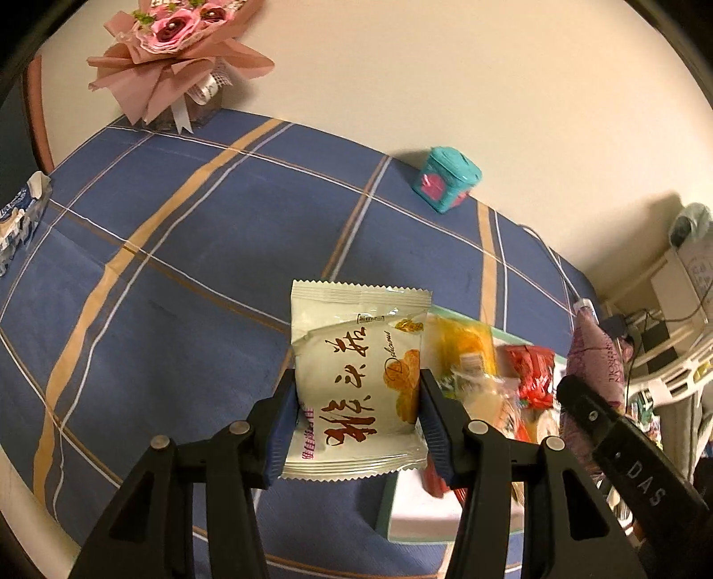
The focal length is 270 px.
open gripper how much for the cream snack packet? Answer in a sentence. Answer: The real-world width of the cream snack packet is close to 4.8cm.
